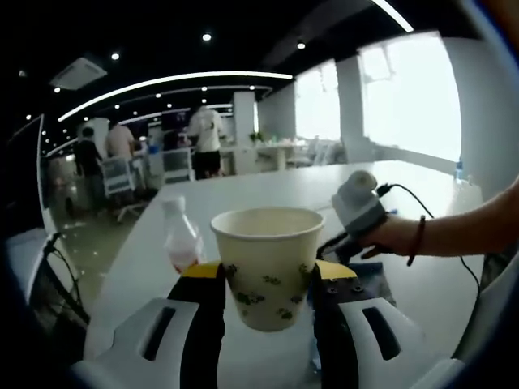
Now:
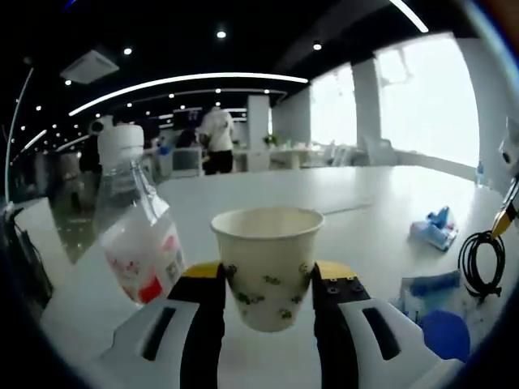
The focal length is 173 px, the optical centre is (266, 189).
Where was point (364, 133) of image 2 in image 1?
[347, 128]
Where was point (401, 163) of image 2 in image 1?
[383, 158]
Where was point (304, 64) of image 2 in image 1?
[289, 61]
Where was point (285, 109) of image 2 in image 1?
[270, 104]
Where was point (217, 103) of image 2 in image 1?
[203, 100]
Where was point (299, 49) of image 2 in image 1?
[284, 48]
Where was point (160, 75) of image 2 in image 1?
[148, 77]
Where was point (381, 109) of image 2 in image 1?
[364, 105]
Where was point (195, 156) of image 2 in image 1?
[185, 156]
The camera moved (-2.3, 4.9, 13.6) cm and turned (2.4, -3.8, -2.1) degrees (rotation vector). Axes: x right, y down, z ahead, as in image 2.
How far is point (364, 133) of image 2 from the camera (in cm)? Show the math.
Same point in image 1: (347, 128)
Lens distortion: too large to triangulate
Estimated depth ~ 259.6 cm
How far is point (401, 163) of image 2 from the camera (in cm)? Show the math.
Same point in image 1: (383, 158)
Lens distortion: too large to triangulate
Estimated depth ~ 188.7 cm
